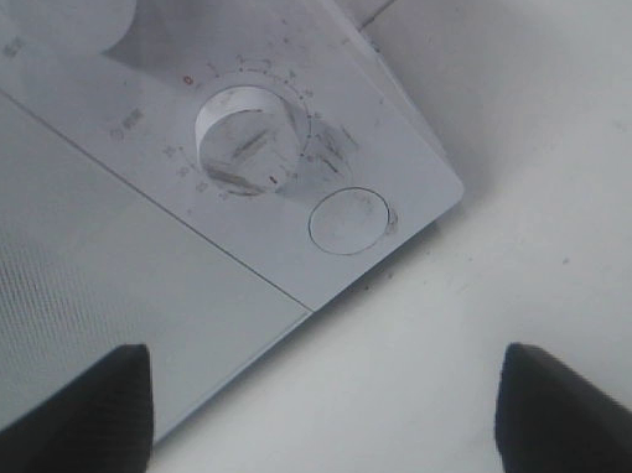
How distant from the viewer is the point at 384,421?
0.832 feet

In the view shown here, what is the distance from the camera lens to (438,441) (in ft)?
0.76

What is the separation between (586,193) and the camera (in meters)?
0.25

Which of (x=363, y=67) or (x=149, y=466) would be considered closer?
(x=363, y=67)

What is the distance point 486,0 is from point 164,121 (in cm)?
24.4

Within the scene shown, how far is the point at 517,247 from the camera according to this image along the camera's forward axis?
0.26m

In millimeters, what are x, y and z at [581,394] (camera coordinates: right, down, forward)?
(41, 24, 96)

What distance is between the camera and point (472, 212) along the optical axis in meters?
0.28

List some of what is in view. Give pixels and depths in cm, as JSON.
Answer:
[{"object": "round button", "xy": [350, 221], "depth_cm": 26.4}]

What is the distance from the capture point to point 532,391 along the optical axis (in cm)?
10.3

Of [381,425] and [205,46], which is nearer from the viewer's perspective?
[205,46]

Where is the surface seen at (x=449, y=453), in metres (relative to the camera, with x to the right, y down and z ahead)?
(0.048, 0.079, 0.226)

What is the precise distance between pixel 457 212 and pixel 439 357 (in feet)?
0.24

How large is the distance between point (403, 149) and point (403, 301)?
74 mm

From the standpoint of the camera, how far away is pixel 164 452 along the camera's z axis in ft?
1.13

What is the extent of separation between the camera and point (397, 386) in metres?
0.26

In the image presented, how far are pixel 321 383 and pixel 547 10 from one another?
229 millimetres

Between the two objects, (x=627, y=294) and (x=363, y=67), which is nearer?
(x=627, y=294)
